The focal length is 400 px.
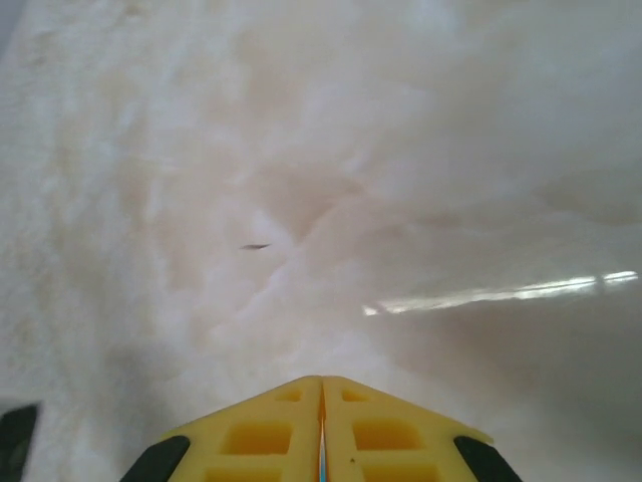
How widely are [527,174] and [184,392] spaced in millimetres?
171

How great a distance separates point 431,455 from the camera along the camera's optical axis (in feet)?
0.191

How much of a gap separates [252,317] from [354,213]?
0.062 metres

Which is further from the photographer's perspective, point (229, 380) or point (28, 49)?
point (28, 49)

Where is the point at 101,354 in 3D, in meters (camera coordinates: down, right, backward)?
(0.069, -0.138, -0.246)

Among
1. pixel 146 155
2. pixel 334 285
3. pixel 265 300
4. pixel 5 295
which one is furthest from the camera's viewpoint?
pixel 5 295

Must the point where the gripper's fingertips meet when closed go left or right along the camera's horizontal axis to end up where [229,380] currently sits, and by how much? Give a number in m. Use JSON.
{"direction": "left", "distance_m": 0.039}

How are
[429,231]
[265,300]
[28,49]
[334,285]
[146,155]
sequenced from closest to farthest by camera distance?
[429,231] → [334,285] → [265,300] → [146,155] → [28,49]

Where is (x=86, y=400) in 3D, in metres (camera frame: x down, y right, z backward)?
(0.105, -0.159, -0.264)

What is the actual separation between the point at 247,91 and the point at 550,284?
124mm

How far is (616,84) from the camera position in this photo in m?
0.080

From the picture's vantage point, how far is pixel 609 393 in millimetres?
83

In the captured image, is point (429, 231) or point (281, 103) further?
point (281, 103)

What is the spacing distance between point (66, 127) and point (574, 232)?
310mm

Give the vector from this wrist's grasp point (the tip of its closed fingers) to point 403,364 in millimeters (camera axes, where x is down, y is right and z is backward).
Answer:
(-1, 23, -20)

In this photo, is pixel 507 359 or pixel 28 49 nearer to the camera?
pixel 507 359

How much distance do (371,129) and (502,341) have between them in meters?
0.069

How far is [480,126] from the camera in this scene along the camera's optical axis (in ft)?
0.320

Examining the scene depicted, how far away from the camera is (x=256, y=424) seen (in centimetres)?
7.0

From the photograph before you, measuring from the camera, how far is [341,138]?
0.125 m

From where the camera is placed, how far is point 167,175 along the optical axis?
0.191 m

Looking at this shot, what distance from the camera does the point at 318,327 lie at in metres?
0.133

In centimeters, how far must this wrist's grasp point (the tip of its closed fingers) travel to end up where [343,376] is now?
3.4

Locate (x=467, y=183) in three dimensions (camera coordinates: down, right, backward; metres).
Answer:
(-0.016, 0.037, -0.100)

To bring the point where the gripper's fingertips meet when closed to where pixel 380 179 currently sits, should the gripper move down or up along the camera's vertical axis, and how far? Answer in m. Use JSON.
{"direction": "up", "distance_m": 0.055}

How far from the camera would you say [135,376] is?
21.7cm

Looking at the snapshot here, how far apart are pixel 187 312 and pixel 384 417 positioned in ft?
0.443
